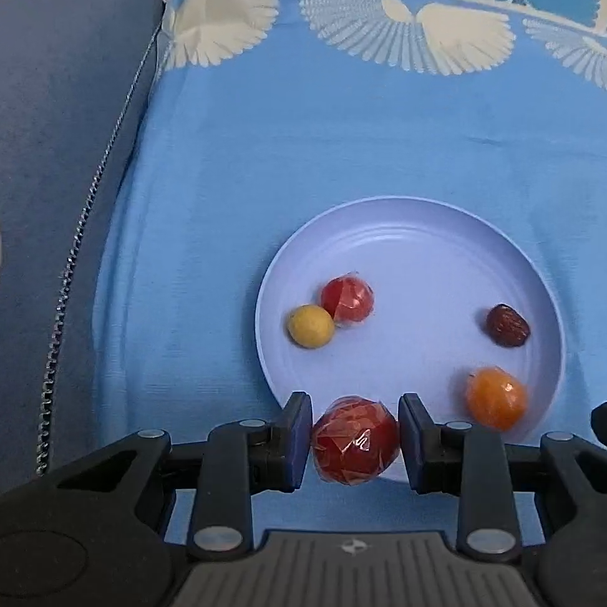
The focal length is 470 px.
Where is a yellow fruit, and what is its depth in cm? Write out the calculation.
Position in the image: (310, 326)
Opposite edges: (293, 309), (327, 343)
Size in pixels = √((327 − 293)² + (343 − 309)²) = 48 px
Physical size ≈ 2.9 cm
Depth = focal length × physical size / size in pixels = 470 × 2.9 / 48 = 28.4 cm
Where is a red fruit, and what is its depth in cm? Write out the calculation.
Position in the image: (348, 298)
Opposite edges: (331, 280), (365, 318)
Size in pixels = √((365 − 331)² + (318 − 280)²) = 51 px
Physical size ≈ 3.2 cm
Depth = focal length × physical size / size in pixels = 470 × 3.2 / 51 = 29.5 cm
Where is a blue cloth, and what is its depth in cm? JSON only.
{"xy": [26, 84], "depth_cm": 21.8}
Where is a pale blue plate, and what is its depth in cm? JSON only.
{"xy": [435, 267], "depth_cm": 32.7}
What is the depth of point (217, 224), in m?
0.336
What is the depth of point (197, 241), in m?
0.325
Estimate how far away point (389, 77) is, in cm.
45.2
